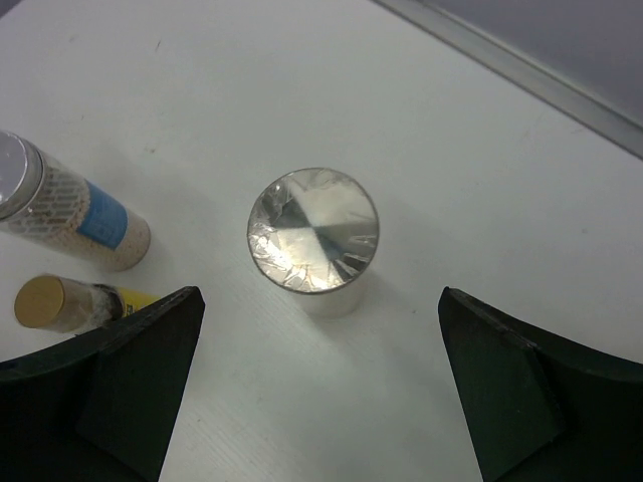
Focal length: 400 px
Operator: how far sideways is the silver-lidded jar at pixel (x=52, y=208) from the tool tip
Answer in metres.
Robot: 0.174 m left.
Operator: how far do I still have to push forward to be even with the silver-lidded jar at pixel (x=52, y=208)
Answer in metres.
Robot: About 0.100 m.
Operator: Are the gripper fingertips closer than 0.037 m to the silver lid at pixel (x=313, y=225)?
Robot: No.
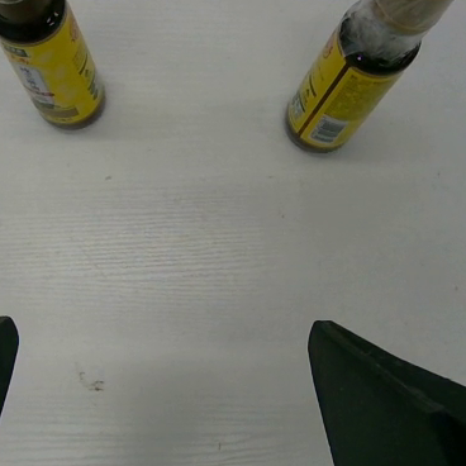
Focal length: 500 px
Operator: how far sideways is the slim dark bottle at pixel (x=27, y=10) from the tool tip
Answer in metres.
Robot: 0.058 m left.
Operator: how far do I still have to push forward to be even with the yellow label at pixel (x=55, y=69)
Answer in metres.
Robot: About 0.148 m.
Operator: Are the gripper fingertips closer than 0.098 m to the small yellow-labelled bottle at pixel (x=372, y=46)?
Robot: No.
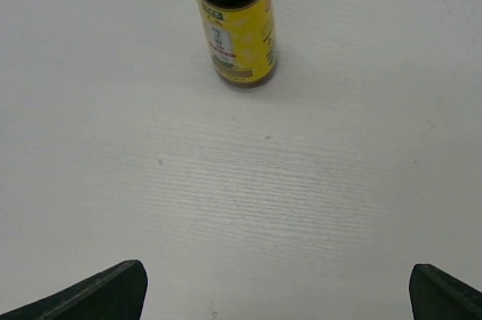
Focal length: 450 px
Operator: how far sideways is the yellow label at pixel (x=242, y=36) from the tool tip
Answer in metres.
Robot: 0.023 m left.
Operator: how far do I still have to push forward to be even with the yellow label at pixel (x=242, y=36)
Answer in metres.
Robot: About 0.142 m.
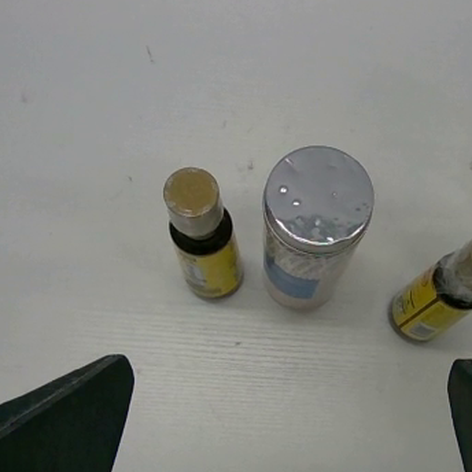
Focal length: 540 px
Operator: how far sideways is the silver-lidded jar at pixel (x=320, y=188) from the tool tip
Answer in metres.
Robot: 0.010 m right.
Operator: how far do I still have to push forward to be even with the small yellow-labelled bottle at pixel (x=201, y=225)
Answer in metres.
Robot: About 0.124 m.
